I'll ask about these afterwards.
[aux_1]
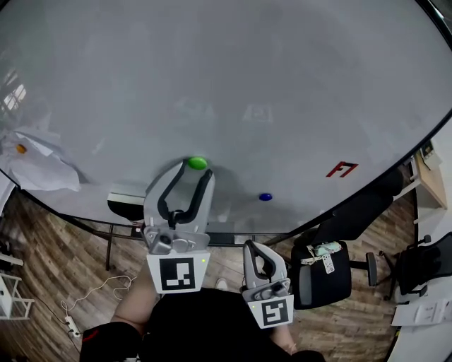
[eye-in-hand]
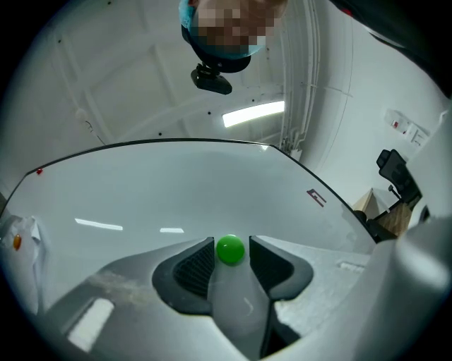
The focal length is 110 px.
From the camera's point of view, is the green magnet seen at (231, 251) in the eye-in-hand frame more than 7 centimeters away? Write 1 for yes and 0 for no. 1
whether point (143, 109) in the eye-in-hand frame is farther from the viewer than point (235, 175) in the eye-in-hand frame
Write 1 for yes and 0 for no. 1
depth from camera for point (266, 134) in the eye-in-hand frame 255.8 centimeters
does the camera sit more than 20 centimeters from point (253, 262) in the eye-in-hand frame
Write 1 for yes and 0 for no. 0
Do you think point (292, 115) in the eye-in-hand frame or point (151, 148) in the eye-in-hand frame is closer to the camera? Point (151, 148) in the eye-in-hand frame
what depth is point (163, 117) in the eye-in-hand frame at 155.7 centimeters
